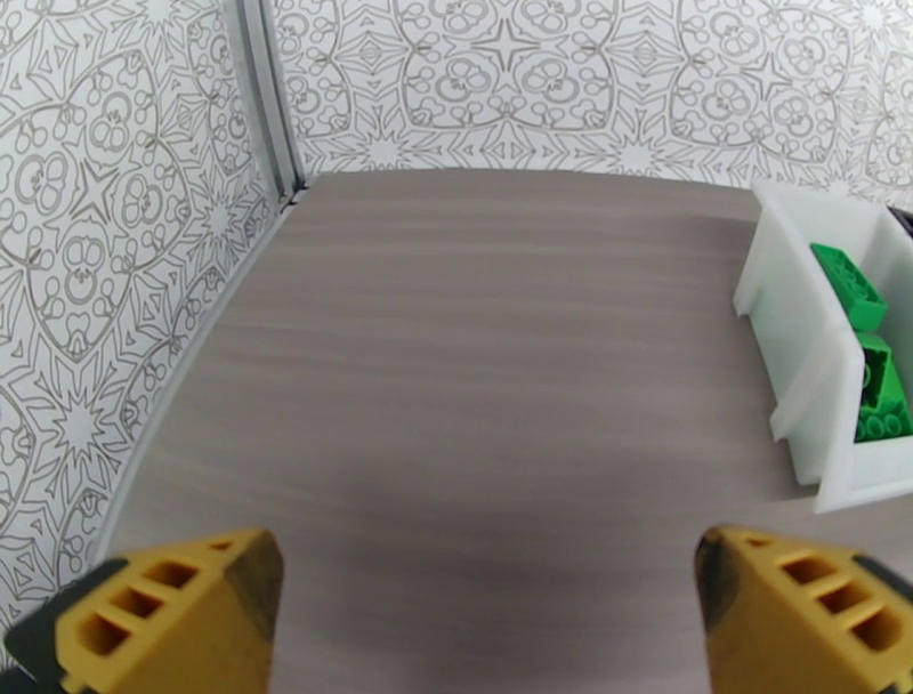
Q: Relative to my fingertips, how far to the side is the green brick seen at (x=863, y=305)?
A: Something like 21 cm to the right.
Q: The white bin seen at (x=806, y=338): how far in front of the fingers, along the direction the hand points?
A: 10 cm in the pointing direction.
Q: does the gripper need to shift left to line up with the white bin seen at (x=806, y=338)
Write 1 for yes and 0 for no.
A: 0
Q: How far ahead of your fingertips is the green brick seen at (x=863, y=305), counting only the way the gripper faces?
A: About 12 cm along the axis.
